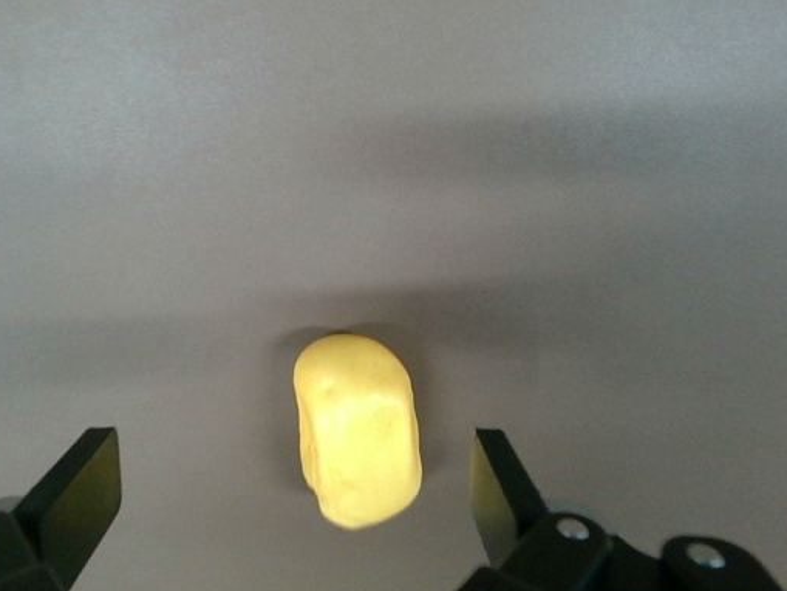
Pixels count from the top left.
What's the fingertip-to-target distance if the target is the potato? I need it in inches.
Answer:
2.7
